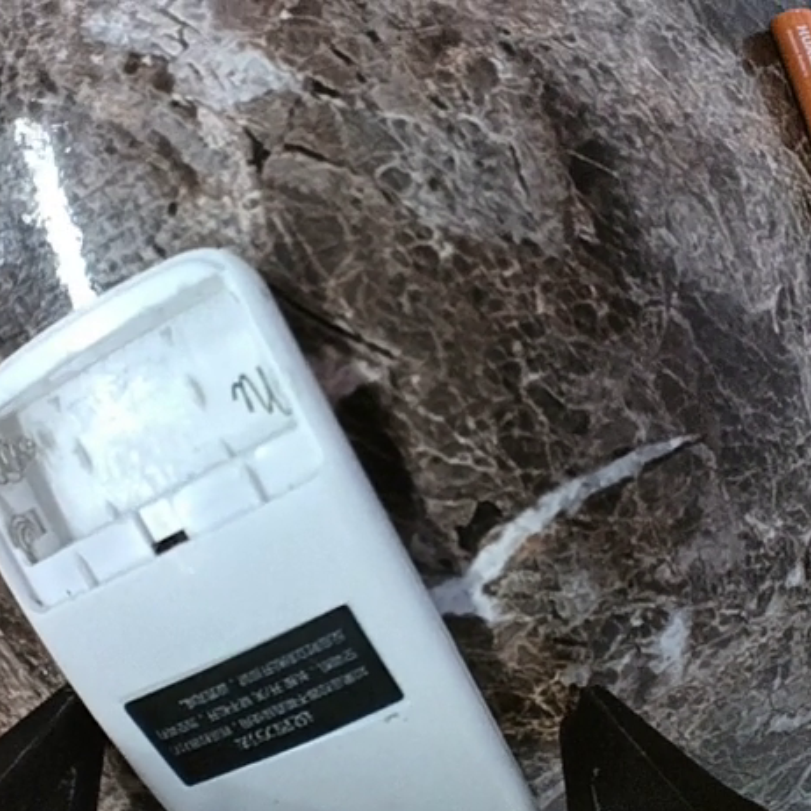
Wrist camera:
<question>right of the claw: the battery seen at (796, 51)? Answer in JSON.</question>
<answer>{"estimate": true}</answer>
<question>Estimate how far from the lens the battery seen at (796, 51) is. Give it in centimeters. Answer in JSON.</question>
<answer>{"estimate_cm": 7.5}</answer>
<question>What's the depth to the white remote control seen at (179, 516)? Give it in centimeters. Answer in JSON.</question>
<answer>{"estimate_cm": 7.4}</answer>
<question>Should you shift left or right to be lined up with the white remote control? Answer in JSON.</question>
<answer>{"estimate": "left"}</answer>
